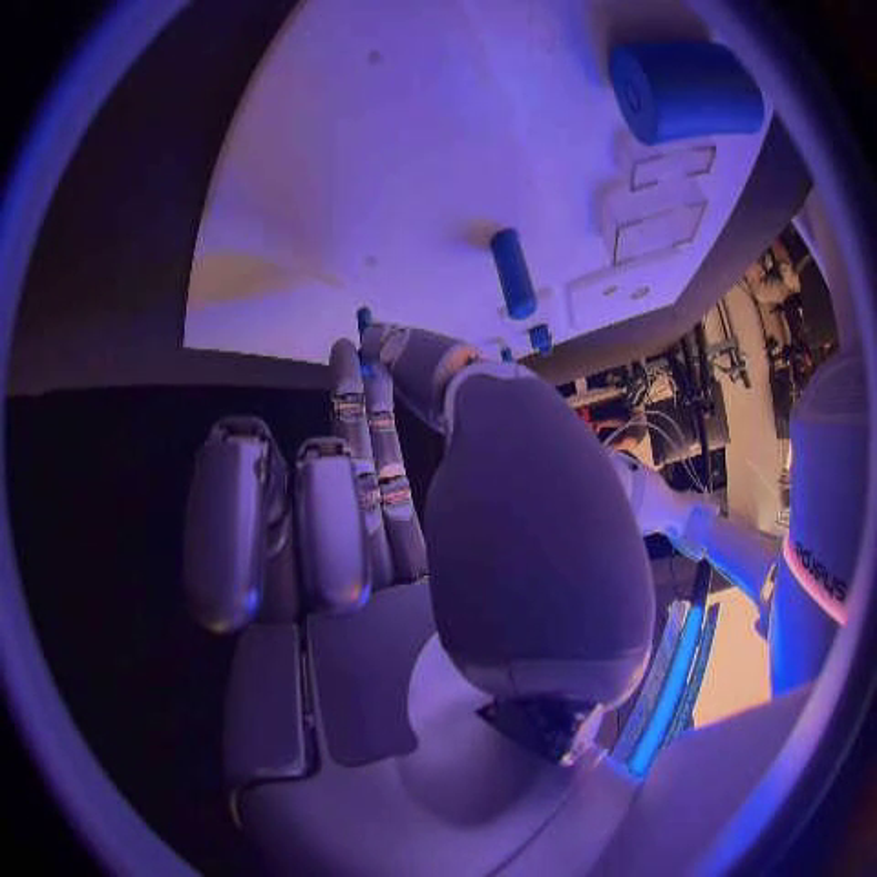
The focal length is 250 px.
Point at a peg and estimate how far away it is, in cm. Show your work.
Pixel: (514, 273)
Edge pixels: (501, 231), (525, 319)
Apparent size = √((525 − 501)² + (319 − 231)²) = 91 px
Physical size ≈ 4.4 cm
Depth = focal length × physical size / apparent size = 250 × 4.4 / 91 = 12.1 cm
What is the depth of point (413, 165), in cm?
7.8
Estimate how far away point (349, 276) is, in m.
0.13
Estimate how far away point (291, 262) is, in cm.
10.5
